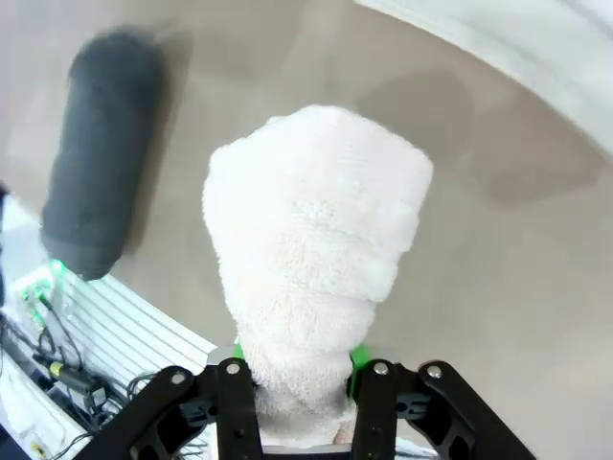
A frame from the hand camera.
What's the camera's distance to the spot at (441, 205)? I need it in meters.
0.24 meters.

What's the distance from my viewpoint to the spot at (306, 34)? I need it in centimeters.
23 centimeters.

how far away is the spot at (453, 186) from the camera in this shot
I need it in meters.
0.23 meters.

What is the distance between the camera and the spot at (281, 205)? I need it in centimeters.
10 centimeters.

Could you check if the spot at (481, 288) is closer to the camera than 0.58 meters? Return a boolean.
True

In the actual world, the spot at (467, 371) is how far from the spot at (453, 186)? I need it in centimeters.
16 centimeters.

